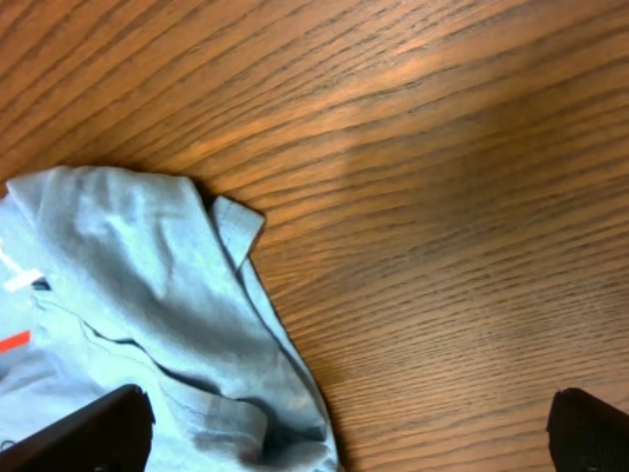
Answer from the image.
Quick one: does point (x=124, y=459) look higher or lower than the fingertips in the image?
lower

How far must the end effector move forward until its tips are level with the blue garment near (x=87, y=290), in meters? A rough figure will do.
0.08 m

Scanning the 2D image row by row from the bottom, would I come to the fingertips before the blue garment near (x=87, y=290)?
yes

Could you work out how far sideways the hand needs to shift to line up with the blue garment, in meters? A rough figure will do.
left 0.10 m

